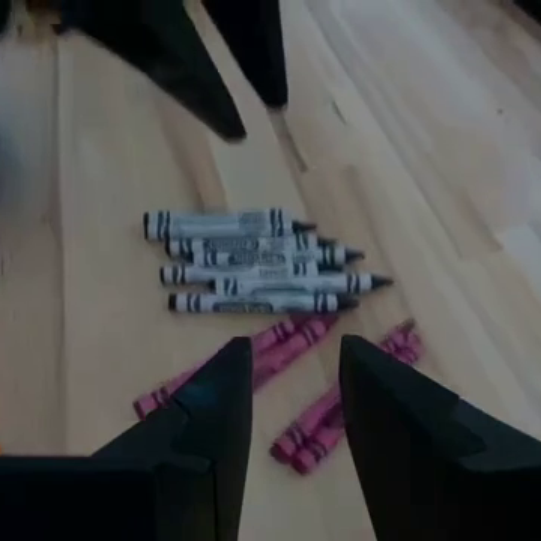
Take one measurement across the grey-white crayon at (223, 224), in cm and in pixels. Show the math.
True size ≈ 8.9 cm
Opposite edges: (143, 225), (307, 223)
Size in pixels = √((307 − 143)² + (225 − 223)²) = 164 px
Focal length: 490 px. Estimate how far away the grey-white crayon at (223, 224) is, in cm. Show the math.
Distance from the camera = focal length × true size / size in pixels = 490 × 8.9 / 164 = 26.6 cm
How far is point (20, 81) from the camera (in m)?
0.351
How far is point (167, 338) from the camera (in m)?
0.230
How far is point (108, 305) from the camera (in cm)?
24.1
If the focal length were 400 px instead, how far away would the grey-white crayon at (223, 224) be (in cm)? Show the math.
Distance from the camera = focal length × true size / size in pixels = 400 × 8.9 / 164 = 21.7 cm
